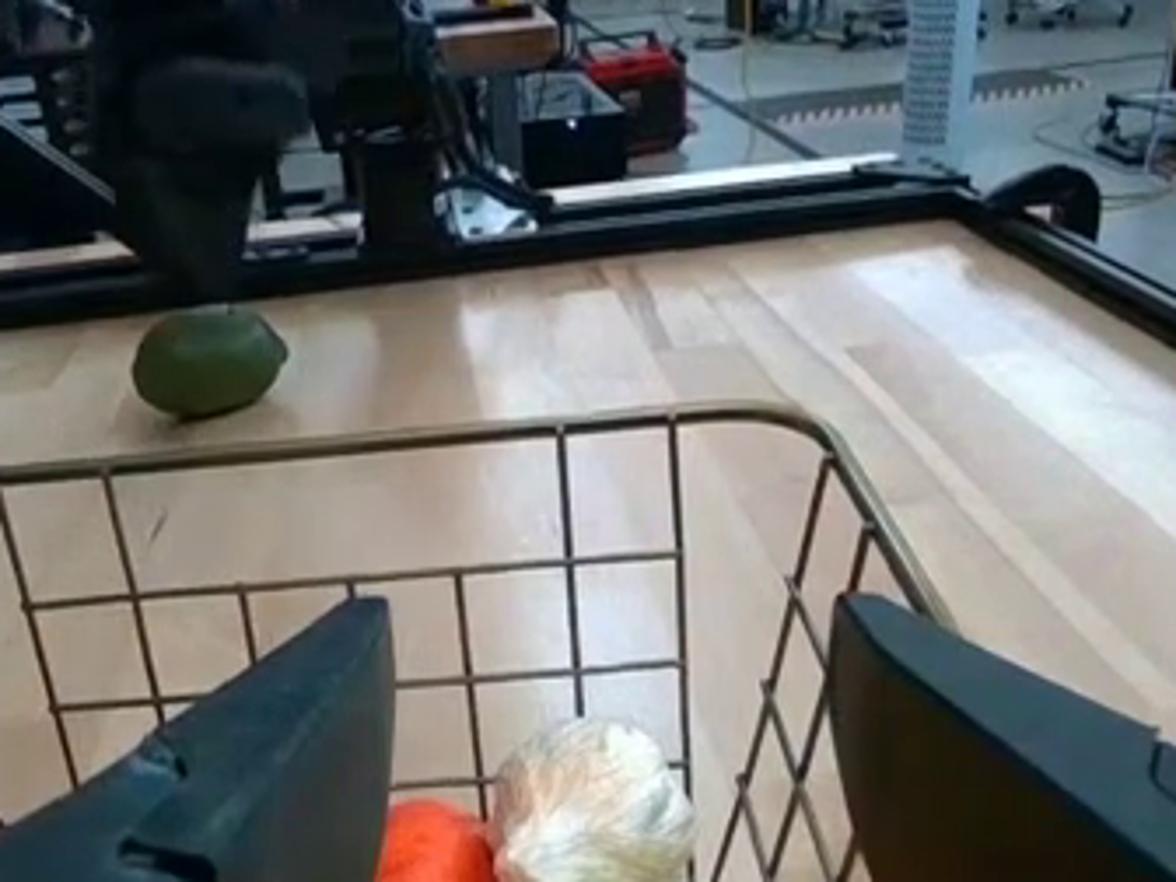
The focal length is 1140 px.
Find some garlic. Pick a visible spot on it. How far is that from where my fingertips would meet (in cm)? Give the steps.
Where the fingertips would meet: pixel (614, 671), depth ≈ 10.9 cm
Garlic: pixel (596, 813), depth ≈ 21.1 cm
Ahead = object depth - fingertip depth = 21.1 - 10.9 = 10.2 cm
Right of the fingertips ≈ 0.7 cm
Down from the fingertips ≈ 4.4 cm
Distance = √(ahead² + right² + down²) = √(10.2² + 0.7² + 4.4²) = 11.1 cm
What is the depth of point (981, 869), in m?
0.079
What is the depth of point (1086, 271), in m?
0.638
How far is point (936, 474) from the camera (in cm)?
46.6
